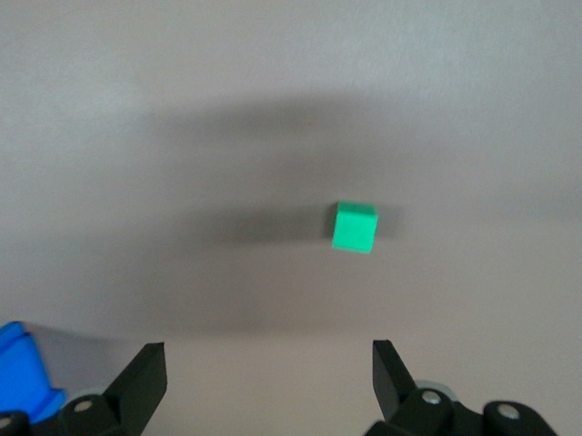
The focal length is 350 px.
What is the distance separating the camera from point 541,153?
30.2cm

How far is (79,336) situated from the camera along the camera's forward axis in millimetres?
465

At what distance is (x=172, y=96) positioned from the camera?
33.1 cm

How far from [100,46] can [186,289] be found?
263 mm

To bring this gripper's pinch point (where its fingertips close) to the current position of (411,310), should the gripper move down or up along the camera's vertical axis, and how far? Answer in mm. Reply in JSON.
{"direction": "down", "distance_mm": 38}

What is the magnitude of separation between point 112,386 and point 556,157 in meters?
0.360

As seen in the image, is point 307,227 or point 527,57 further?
point 307,227

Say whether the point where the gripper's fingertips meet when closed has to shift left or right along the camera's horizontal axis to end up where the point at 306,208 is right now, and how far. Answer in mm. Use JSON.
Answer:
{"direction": "right", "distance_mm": 24}

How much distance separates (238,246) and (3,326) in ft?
1.189

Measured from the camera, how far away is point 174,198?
37.0 centimetres

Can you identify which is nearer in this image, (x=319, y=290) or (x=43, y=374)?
(x=319, y=290)

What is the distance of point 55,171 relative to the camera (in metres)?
0.378

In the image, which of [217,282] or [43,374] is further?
[43,374]

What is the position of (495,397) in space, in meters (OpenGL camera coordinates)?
(0.234, -0.207, -0.404)

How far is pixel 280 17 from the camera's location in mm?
294

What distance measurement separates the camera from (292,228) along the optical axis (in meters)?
0.363

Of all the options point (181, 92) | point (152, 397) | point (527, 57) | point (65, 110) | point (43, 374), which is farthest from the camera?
point (43, 374)

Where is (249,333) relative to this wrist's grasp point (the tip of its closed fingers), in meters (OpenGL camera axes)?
(-0.042, -0.078, -0.258)

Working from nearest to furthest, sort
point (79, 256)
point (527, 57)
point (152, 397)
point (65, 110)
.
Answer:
point (152, 397)
point (527, 57)
point (65, 110)
point (79, 256)

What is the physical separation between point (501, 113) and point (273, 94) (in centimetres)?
19.7

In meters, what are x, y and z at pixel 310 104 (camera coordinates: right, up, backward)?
(0.015, 0.103, -0.316)

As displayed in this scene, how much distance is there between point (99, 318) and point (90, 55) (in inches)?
12.25

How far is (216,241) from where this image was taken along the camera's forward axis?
0.381 meters

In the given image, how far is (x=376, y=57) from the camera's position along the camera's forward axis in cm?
29.4

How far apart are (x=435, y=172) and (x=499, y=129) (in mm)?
62

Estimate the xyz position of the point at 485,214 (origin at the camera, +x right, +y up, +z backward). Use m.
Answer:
(0.180, 0.004, -0.329)

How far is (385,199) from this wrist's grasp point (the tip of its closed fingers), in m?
0.215
